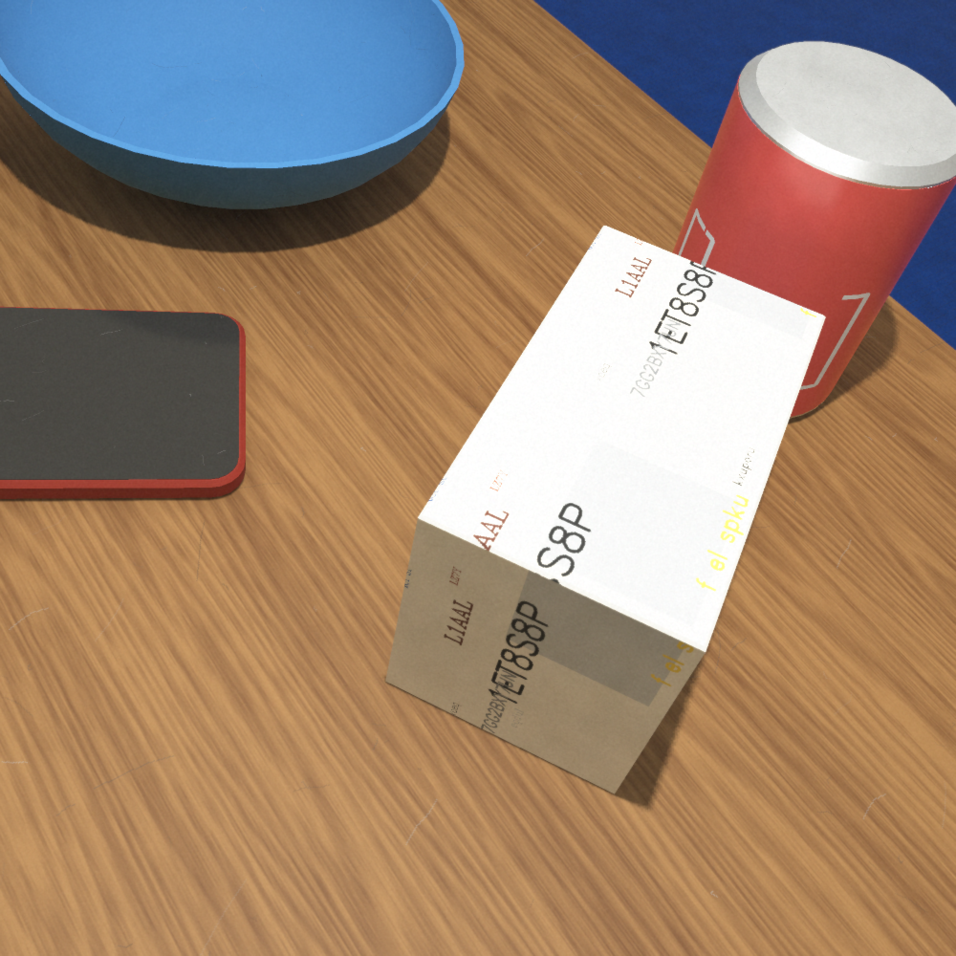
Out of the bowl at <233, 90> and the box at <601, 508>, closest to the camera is the box.
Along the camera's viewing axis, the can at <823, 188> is 31.9cm out.
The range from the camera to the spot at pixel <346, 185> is 39.5cm.
